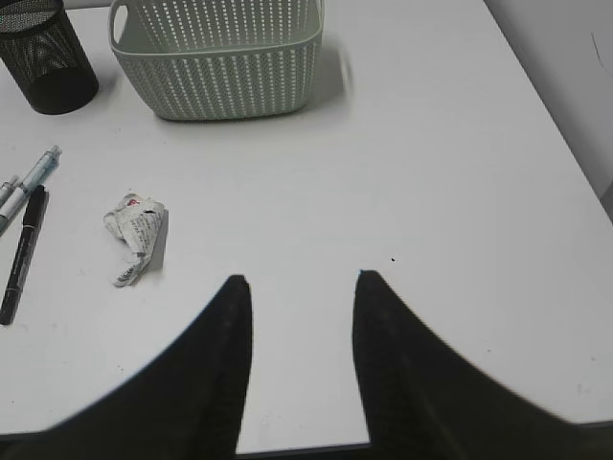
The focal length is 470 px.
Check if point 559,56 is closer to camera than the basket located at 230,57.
no
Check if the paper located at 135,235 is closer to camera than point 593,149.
yes
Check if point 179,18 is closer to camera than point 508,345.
no
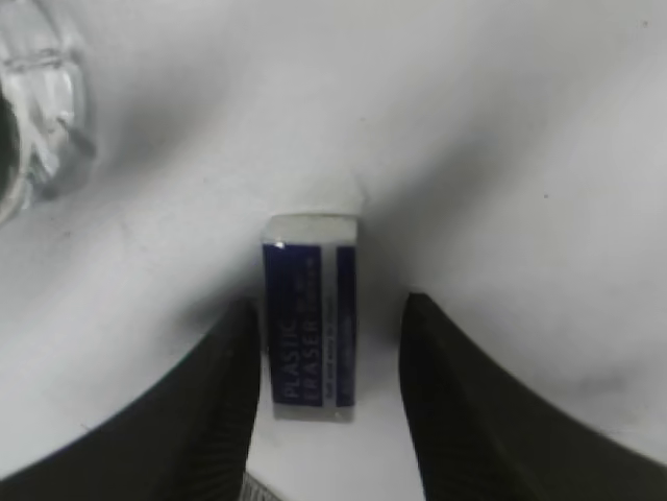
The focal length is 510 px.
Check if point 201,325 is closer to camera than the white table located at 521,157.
no
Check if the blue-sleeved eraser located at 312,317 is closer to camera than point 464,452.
no
